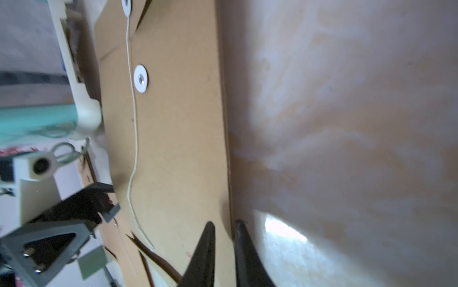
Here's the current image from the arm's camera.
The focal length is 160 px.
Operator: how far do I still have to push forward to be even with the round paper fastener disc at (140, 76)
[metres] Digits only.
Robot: 0.093
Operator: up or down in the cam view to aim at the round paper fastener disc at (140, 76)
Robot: up
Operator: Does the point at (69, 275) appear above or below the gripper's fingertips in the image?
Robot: below
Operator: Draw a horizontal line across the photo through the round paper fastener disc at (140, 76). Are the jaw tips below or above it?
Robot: below
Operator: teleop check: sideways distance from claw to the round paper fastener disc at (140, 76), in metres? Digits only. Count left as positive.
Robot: +0.078
